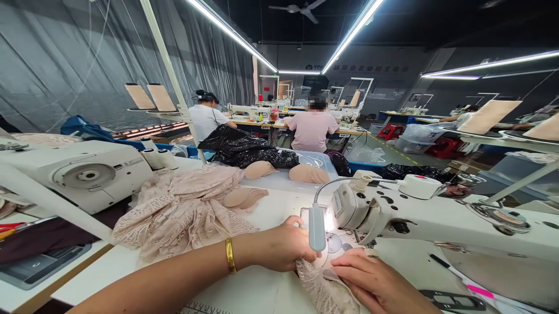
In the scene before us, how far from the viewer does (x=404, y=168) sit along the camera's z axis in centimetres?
60.4

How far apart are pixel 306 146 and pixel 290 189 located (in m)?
0.842

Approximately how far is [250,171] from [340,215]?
0.365 meters

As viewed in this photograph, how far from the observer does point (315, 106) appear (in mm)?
1346

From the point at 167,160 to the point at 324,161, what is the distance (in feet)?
2.277

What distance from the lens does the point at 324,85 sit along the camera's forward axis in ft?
15.772

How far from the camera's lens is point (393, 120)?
169.44 inches

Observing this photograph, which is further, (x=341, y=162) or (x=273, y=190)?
(x=341, y=162)

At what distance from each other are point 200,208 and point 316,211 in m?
0.282

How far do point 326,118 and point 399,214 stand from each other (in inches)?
45.13

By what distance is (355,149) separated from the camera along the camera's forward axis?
5.564ft

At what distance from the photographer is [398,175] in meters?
0.602

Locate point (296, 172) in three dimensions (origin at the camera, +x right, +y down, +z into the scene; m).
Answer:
(0.068, 0.082, 0.524)

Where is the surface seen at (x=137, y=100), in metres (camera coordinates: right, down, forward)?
(-0.523, -0.278, 0.500)

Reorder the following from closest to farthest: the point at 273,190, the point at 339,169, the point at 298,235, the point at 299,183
the point at 298,235 < the point at 273,190 < the point at 299,183 < the point at 339,169

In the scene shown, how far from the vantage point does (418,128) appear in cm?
240.2

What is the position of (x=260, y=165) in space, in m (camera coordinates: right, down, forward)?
(-0.071, 0.047, 0.532)

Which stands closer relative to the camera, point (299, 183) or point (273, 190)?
point (273, 190)

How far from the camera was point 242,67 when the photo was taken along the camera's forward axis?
13.087 ft

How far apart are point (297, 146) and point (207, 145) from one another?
91.7cm

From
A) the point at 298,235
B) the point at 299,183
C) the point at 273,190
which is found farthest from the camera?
the point at 299,183

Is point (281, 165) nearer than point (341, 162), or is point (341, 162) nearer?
point (281, 165)

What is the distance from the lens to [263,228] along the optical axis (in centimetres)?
34.1
